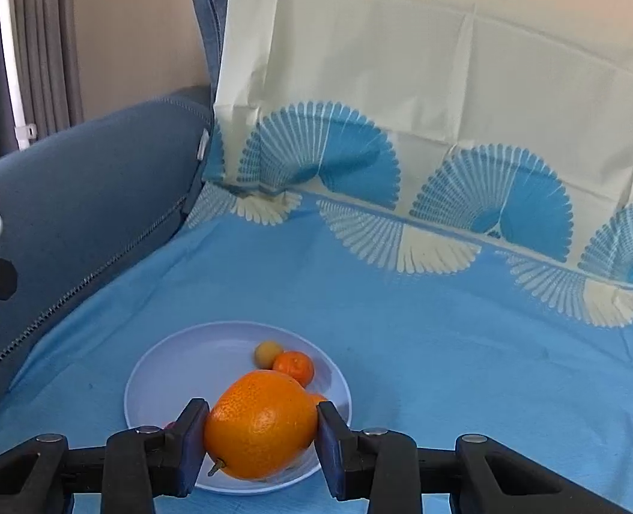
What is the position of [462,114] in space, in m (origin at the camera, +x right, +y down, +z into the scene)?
(0.222, -0.216, 0.630)

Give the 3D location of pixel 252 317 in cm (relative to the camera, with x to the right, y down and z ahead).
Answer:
(-7.0, 6.6, 48.6)

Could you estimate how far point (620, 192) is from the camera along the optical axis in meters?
0.601

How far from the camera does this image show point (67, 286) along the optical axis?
42.7 centimetres

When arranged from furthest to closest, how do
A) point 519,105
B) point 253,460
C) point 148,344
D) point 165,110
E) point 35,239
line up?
point 165,110, point 519,105, point 148,344, point 35,239, point 253,460

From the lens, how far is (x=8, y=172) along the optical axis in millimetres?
404

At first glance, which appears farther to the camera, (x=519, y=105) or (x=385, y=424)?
(x=519, y=105)

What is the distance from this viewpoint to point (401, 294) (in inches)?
21.76

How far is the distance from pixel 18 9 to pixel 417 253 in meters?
0.923

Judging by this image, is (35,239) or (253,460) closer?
(253,460)

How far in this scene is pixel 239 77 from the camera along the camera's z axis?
2.194 feet

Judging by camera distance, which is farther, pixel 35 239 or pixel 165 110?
pixel 165 110

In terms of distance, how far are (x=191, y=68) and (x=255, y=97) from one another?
31.3 centimetres

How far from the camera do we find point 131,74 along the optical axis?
3.011ft

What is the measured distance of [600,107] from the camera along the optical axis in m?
0.573

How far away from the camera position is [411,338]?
0.485m

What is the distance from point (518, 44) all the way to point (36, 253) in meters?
0.691

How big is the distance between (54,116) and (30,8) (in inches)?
11.03

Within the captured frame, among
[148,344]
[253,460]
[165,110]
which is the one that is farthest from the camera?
[165,110]

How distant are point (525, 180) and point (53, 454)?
2.293 feet

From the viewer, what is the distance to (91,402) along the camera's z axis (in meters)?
0.350

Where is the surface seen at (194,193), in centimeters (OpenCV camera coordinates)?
(-19.2, -10.3, 69.3)

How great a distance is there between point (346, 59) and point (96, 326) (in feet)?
1.677
